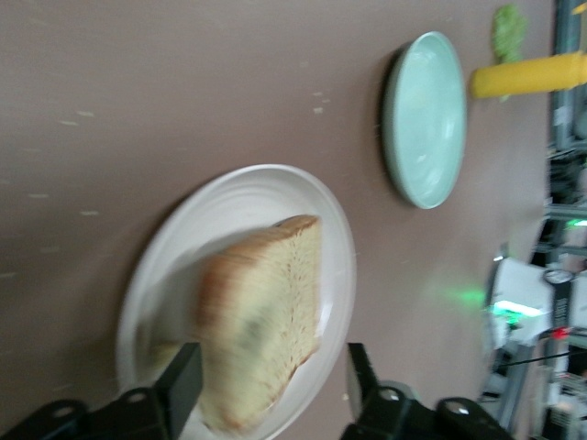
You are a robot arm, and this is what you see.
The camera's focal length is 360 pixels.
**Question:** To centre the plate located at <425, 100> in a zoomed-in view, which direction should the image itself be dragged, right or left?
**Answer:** left

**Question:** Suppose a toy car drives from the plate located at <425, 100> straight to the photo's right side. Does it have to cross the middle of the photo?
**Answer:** no

